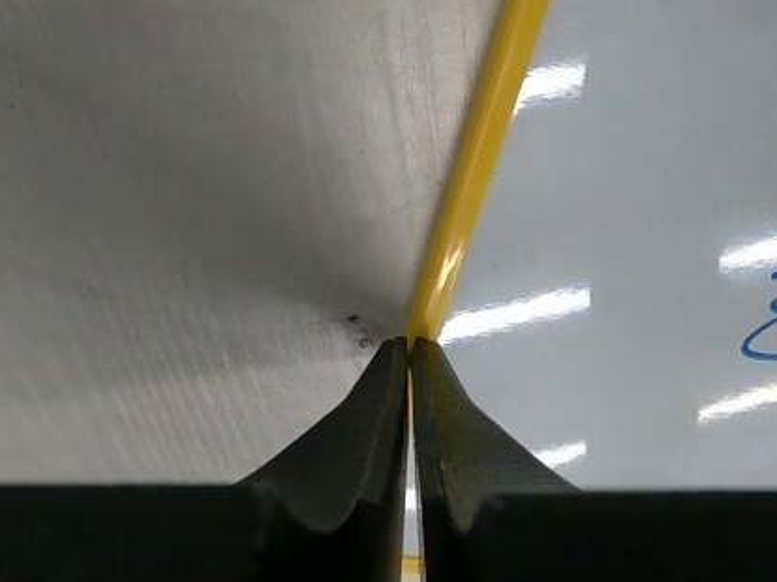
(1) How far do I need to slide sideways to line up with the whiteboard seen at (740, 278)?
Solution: 7.6 centimetres to the right
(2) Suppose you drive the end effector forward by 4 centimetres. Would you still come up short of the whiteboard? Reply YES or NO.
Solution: NO
